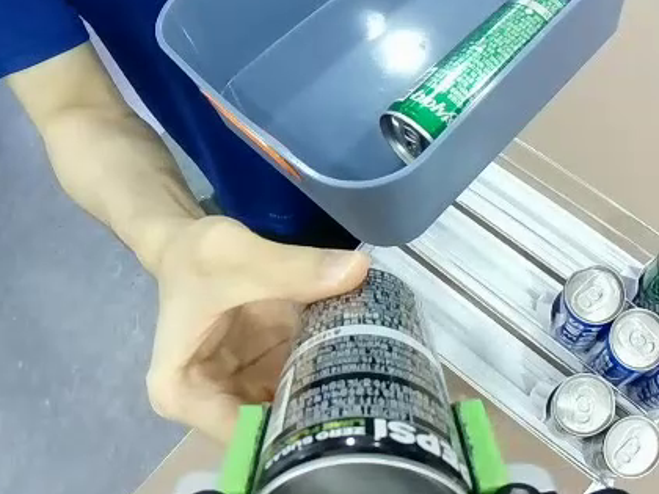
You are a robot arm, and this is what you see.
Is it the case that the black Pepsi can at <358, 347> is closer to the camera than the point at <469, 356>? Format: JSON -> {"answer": true}
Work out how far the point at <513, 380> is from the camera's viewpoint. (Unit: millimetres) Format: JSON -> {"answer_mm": 549}
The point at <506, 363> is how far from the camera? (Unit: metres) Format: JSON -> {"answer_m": 0.56}
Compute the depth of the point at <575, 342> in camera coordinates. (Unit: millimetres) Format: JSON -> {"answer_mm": 493}
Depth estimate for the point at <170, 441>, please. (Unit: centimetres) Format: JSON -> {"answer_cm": 157}
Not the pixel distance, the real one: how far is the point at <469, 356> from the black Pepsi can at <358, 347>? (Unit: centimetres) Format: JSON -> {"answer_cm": 46}
